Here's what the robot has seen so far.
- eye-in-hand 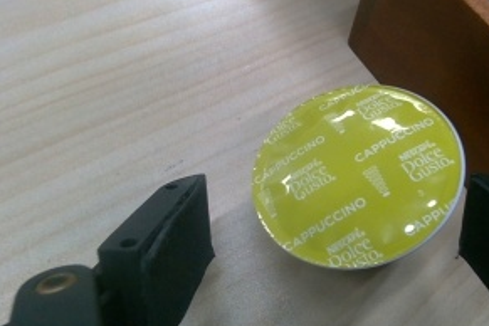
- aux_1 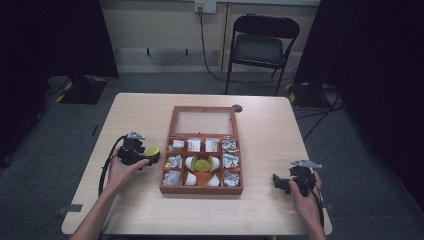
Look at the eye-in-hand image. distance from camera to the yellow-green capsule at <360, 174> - 85mm
